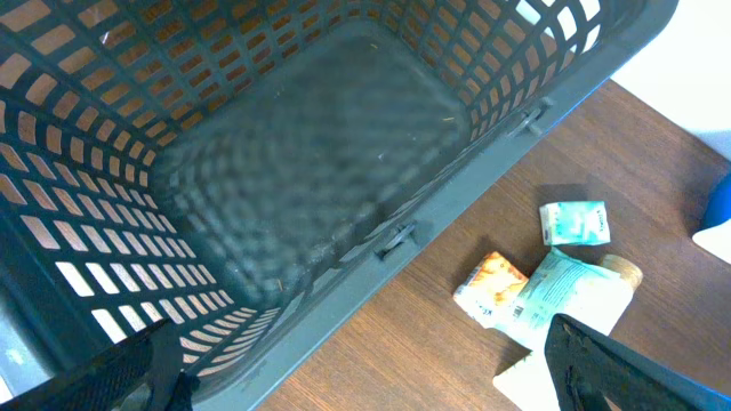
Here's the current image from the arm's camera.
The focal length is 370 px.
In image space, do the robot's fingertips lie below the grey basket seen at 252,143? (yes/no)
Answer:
Yes
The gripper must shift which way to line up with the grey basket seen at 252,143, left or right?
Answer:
Left
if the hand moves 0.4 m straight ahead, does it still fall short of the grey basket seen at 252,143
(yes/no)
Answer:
No
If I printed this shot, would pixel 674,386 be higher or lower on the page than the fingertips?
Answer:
Lower
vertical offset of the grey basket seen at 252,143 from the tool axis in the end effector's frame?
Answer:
Down: 0.048 m
